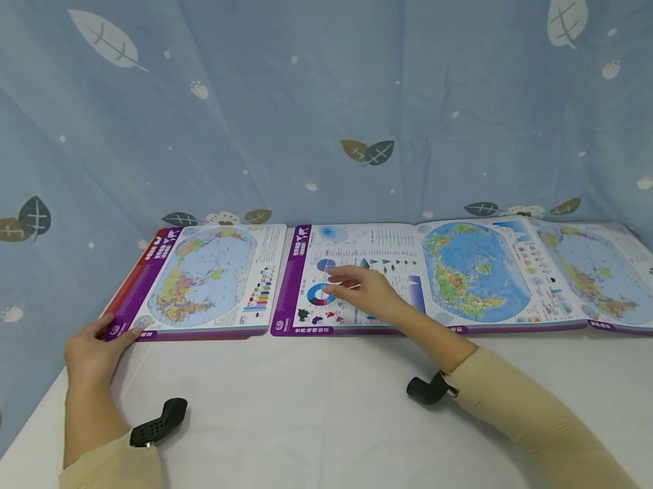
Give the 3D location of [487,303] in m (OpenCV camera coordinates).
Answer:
(0.260, 0.107, 0.485)

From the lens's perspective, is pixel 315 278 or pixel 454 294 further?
pixel 315 278

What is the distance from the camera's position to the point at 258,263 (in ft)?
2.019

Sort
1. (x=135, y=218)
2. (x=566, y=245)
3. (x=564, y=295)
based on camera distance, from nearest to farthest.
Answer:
(x=564, y=295)
(x=566, y=245)
(x=135, y=218)

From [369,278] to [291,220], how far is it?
0.309 m

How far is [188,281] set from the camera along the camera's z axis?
1.963 feet

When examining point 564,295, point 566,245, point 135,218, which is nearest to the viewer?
point 564,295

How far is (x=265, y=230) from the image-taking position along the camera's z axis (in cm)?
68.4

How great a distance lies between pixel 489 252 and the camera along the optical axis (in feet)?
1.848

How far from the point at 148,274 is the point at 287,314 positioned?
29.0 centimetres

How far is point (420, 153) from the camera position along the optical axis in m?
0.525

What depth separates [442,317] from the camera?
486 millimetres

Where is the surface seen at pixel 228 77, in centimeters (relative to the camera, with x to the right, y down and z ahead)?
(-13.7, -26.4, 46.3)

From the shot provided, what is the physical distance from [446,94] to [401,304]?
343mm

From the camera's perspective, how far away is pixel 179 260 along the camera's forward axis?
2.102ft

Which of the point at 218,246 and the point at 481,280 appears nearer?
the point at 481,280

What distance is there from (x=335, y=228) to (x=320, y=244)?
0.184ft

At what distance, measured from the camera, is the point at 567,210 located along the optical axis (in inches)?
23.23

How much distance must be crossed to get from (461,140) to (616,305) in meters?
0.391

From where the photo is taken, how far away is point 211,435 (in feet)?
1.321

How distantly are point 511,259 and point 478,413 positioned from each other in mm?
323

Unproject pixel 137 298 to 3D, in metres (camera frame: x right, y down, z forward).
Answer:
(-0.325, 0.104, 0.580)
